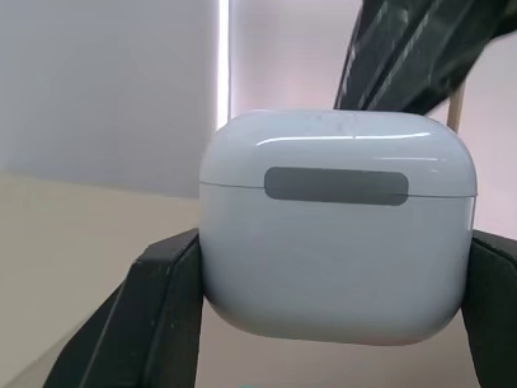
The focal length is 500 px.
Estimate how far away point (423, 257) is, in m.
0.087
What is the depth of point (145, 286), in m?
0.076
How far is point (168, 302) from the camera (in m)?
0.073
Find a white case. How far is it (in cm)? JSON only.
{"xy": [337, 230], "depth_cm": 8.7}
